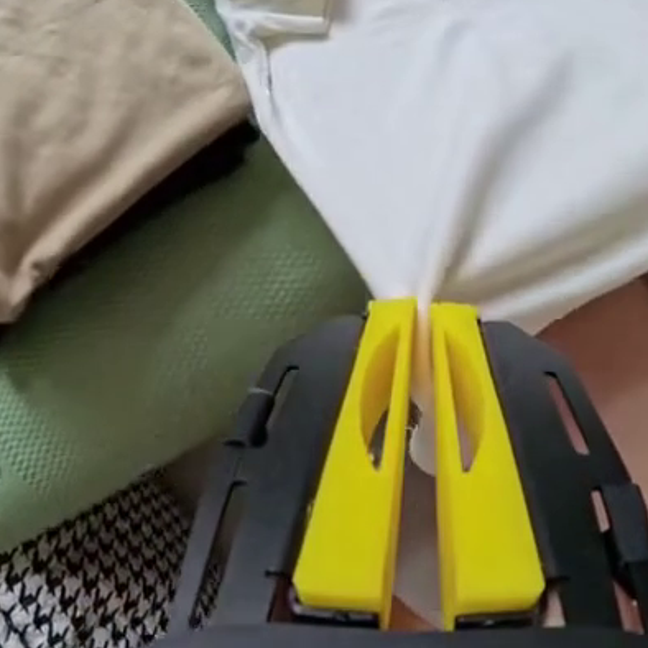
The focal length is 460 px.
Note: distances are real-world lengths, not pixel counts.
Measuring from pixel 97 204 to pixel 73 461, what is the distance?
0.649 feet

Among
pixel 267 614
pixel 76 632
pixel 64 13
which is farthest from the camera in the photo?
pixel 76 632

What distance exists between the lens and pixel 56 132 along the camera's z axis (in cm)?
25.1

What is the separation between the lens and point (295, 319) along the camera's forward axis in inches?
13.15

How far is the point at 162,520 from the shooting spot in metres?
0.604

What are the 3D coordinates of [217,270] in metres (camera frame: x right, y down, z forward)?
(-0.075, -0.037, 0.323)

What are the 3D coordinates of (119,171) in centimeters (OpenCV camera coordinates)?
(-12.8, -9.0, 26.4)

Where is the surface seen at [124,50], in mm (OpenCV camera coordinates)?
(-140, -176, 265)

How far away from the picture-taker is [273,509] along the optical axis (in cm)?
7.4

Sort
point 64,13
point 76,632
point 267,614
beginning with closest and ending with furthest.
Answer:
point 267,614
point 64,13
point 76,632

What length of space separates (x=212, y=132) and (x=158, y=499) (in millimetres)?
553

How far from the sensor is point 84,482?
1.119 ft

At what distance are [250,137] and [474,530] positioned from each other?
1.006 ft

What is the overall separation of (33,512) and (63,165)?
0.274 meters

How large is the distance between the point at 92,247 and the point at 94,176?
0.199ft

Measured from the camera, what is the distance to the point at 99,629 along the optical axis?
39.8 cm

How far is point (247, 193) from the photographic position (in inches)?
12.78

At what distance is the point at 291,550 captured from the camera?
6.9cm

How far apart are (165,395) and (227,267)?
0.338 feet

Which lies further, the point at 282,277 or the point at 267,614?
the point at 282,277

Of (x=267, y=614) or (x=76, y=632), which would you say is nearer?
(x=267, y=614)

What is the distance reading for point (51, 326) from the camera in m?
0.320
